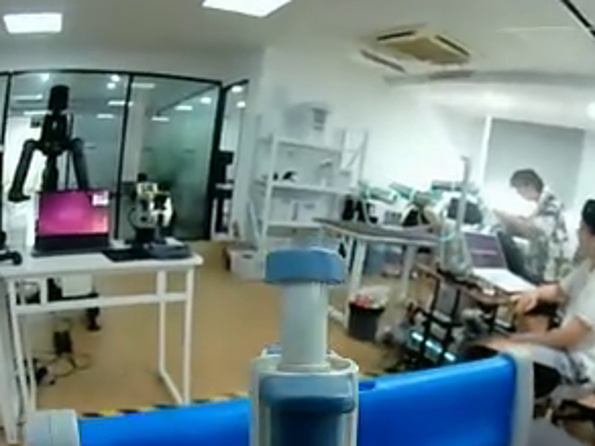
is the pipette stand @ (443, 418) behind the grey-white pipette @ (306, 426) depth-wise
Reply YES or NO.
YES
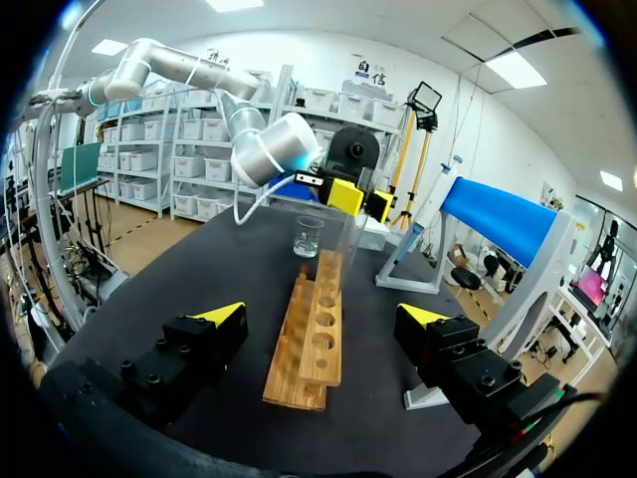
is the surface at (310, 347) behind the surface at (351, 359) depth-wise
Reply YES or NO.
NO
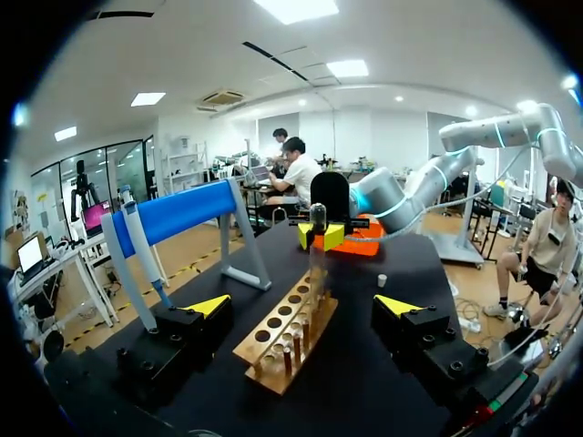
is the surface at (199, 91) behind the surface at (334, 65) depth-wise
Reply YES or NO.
YES
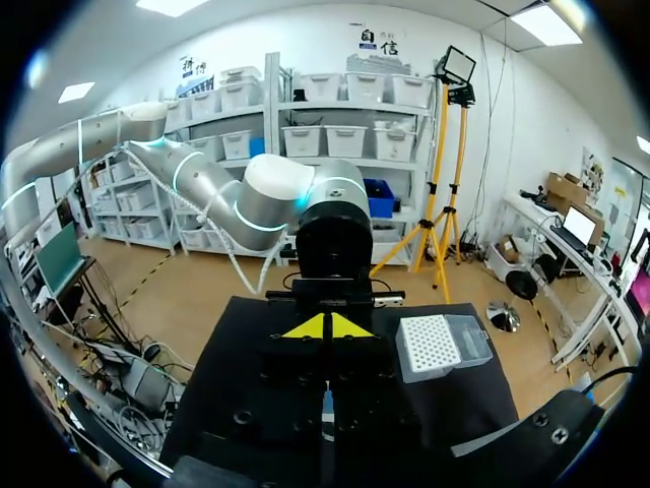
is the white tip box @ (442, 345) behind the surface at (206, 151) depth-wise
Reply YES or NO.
NO
